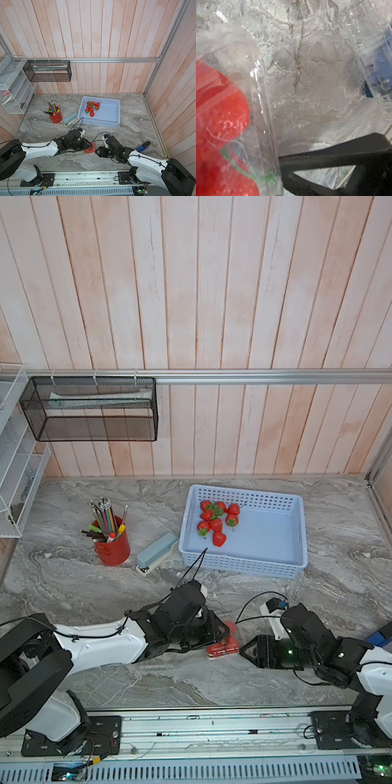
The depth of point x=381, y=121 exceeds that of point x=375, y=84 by 114 mm.
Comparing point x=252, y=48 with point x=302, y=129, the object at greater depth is point x=302, y=129.
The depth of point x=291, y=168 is 185 mm.
